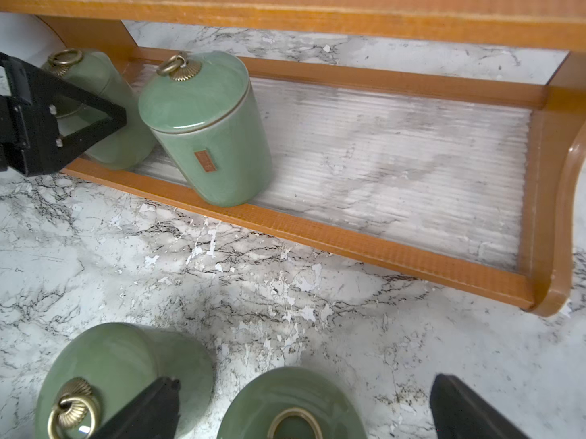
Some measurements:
Question: If the camera wanted to lean toward the sage green tea canister at (117,356), which way would it lean, right or left?
Answer: left

Question: If the straddled green canister at (198,101) were moved across to the opposite side of the gripper, which way would it go in the image, left or right?
Answer: right

Question: Is a rightward sweep from the image centre the one that risks meeting the sage green tea canister at (117,356)?
Answer: no

Question: With x increasing rightward, is the step dx from the straddled green canister at (198,101) to the image centre positive?
Answer: yes

